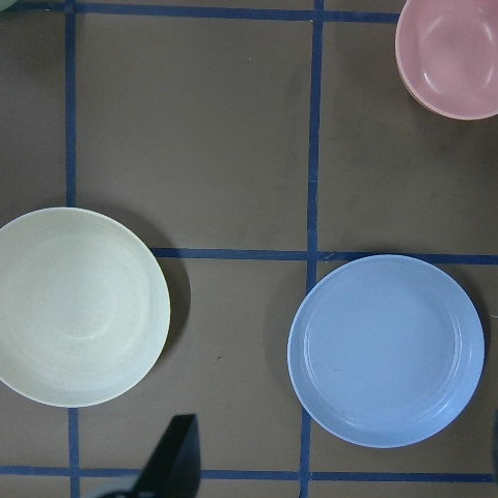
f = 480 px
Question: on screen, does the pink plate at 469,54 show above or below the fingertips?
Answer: above

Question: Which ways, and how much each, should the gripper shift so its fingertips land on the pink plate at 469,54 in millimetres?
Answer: right: 148mm, up: 214mm, forward: 343mm

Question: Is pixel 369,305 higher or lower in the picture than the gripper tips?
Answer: higher

